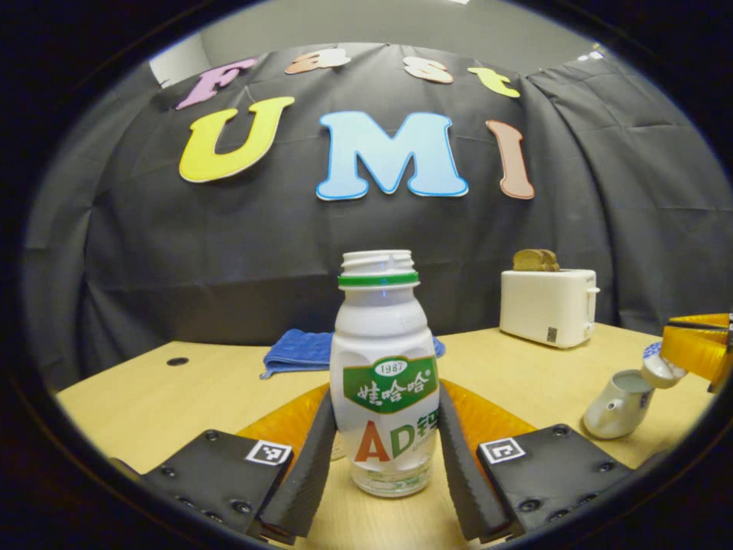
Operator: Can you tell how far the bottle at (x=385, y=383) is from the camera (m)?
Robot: 0.100 m from the camera.
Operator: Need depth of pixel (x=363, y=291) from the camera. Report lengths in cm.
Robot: Depth: 11.0 cm.
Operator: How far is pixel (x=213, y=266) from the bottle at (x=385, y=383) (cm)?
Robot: It comes to 62.9 cm.
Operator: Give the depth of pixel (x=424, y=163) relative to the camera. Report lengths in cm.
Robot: Around 59.1 cm.
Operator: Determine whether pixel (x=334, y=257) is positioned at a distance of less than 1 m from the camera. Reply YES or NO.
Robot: YES
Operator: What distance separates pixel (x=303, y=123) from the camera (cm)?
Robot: Around 57.0 cm.
